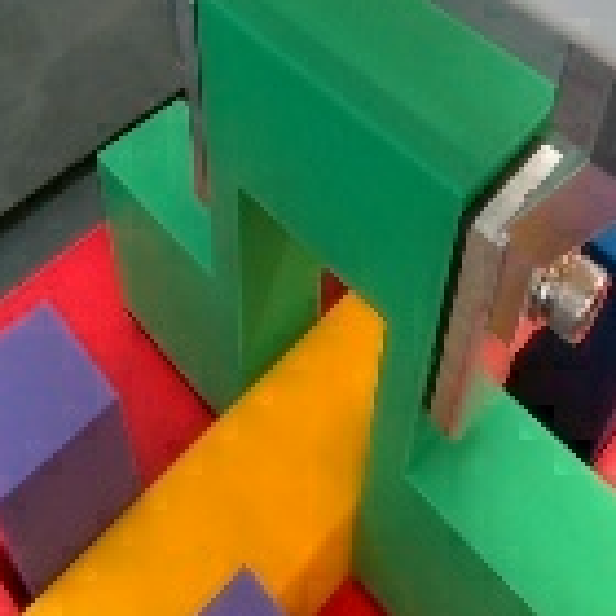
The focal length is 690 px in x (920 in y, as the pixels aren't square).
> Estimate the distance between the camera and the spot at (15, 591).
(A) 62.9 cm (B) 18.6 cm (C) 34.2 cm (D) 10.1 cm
(B)
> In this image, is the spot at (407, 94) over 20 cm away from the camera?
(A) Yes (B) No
(B)
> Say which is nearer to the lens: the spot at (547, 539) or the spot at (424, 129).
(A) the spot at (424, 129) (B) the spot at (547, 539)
(A)
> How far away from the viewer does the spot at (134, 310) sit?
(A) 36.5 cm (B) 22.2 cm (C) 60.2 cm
(B)
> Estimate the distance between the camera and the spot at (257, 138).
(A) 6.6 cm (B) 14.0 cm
(B)
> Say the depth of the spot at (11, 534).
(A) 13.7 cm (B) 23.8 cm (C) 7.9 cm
(A)
